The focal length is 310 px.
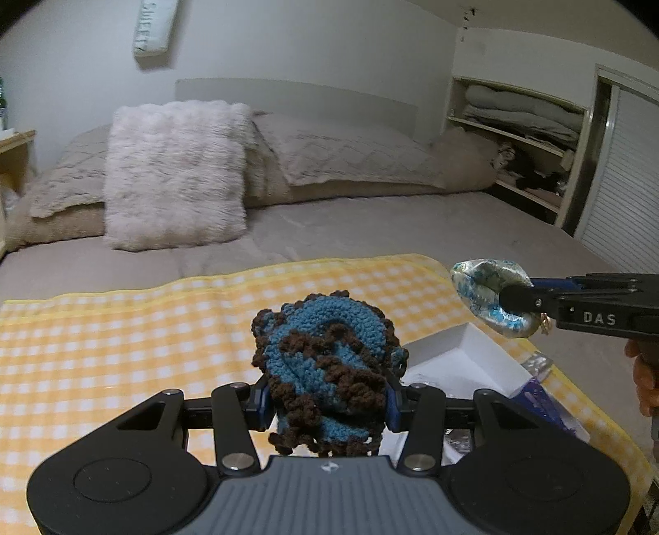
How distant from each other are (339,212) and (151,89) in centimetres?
82.6

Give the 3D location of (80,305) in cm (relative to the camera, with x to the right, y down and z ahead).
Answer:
(-44.4, 0.8, 41.7)

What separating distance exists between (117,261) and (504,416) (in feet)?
2.36

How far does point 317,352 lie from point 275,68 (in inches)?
48.87

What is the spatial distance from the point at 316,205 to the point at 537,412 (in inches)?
33.09

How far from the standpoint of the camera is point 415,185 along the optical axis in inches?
43.43

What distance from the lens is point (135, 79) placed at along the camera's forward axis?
0.70 metres

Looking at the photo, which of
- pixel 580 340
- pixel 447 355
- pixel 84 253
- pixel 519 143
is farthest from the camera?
pixel 519 143

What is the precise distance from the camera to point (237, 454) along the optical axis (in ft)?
0.21

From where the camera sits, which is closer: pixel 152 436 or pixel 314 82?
pixel 152 436

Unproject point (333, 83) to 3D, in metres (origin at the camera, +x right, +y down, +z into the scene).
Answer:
(0.020, -0.927, 1.073)

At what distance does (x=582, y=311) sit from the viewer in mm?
123

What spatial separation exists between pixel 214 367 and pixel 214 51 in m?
1.10

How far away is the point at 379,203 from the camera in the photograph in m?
1.00

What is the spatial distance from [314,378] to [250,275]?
47.8 centimetres

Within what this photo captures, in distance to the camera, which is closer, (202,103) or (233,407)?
(233,407)

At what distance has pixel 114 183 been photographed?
0.55 meters

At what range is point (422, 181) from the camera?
1.11 meters

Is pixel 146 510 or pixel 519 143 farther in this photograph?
pixel 519 143

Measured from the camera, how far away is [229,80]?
34.57 inches

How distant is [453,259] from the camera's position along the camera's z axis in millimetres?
741

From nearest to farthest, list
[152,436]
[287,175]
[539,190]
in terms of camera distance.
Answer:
[152,436] → [287,175] → [539,190]

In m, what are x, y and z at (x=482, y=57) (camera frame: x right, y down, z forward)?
(0.806, -1.275, 1.076)
